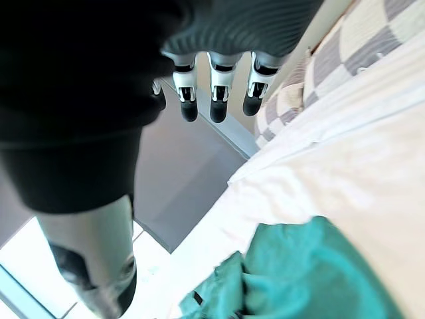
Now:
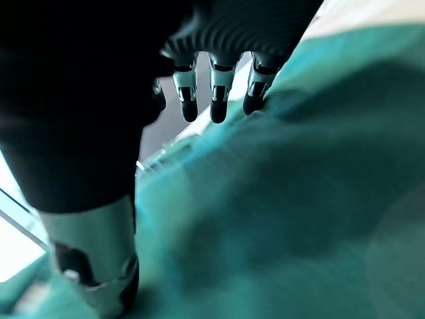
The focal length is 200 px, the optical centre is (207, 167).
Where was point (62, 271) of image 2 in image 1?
on the gripper
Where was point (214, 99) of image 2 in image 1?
on the gripper
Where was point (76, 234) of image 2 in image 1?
on the gripper
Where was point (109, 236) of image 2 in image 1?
on the gripper
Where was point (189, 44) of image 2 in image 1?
on the gripper
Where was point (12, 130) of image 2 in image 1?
on the gripper
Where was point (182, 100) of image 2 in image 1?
on the gripper
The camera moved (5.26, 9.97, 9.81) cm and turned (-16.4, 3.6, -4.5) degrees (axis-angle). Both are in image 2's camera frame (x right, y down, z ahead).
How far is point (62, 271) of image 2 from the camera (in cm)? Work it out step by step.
Match in image 1: it moves with the camera, so can't triangulate
Depth by eye ≈ 6.6 cm
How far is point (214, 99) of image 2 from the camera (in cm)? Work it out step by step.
Match in image 1: it moves with the camera, so can't triangulate
Depth by eye ≈ 15.6 cm
